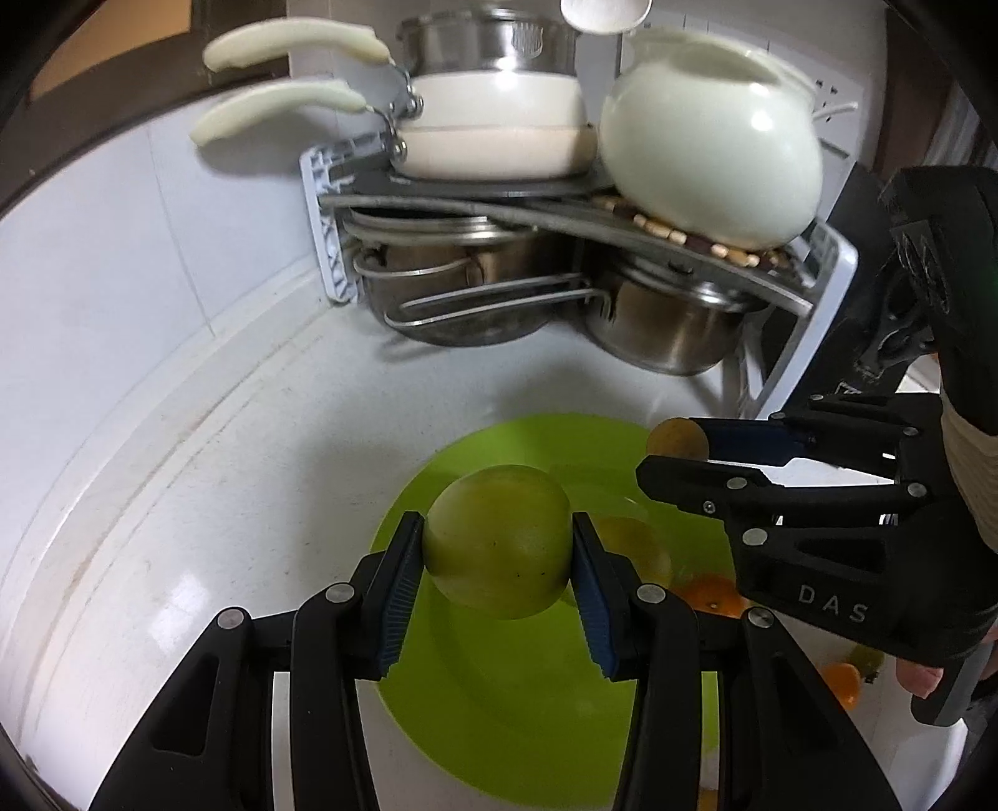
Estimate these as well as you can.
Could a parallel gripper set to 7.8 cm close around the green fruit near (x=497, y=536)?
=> Yep.
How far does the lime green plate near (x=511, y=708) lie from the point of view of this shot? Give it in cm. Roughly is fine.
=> Depth: 14 cm.
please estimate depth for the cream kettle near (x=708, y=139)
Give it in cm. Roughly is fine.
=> The camera is 13 cm from the cream kettle near (x=708, y=139).
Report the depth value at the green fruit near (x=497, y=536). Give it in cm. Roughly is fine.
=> 10 cm or so.
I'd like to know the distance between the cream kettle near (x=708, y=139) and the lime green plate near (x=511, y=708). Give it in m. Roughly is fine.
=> I'd say 0.29 m.
